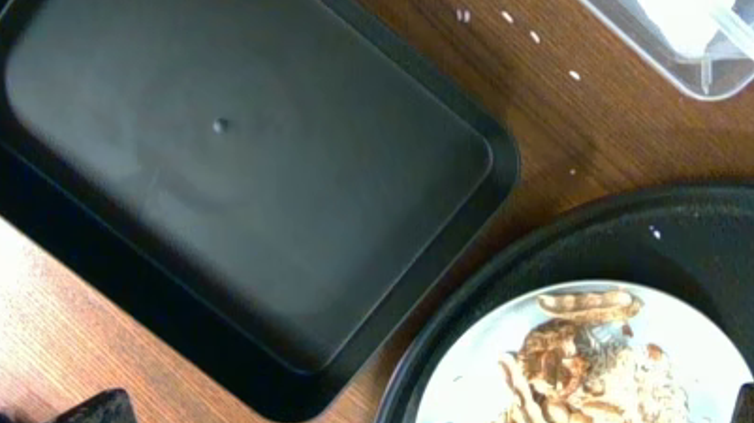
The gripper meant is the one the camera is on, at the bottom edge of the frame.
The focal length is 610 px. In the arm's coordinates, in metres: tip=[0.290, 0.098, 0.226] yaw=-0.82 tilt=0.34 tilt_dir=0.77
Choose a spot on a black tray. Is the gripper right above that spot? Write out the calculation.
Black tray: at (134, 74)
Spot straight below the gripper: (440, 217)
Offset right in the image ≈ -0.163 m
Offset up in the image ≈ 0.074 m
Image right, in the arm's axes = (cos(yaw), sin(yaw)) = (cos(-0.82), sin(-0.82)) = (0.682, -0.731)
Image up, in the arm's axes = (-sin(yaw), cos(yaw)) = (0.731, 0.682)
Move = offset right · image right + offset up · image up = -0.163 · (0.682, -0.731) + 0.074 · (0.731, 0.682) = (-0.057, 0.170) m
Target = tip + move = (0.290, 0.098) + (-0.057, 0.170) = (0.233, 0.268) m
Distance to move = √((-0.057)² + 0.170²) = 0.179 m
Lined up (within 0.02 m)? 0.179 ≥ 0.02, so no
